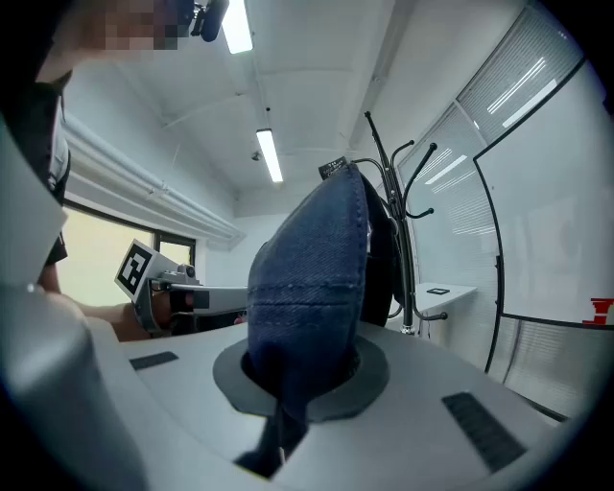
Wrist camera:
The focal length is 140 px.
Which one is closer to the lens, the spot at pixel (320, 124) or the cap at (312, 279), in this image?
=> The cap at (312, 279)
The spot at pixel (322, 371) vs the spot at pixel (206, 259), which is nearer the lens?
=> The spot at pixel (322, 371)
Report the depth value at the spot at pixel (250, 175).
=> About 3.11 meters
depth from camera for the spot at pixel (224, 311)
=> About 0.15 meters
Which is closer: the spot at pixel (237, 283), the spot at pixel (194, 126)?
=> The spot at pixel (194, 126)
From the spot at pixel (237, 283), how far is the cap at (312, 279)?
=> About 3.83 meters
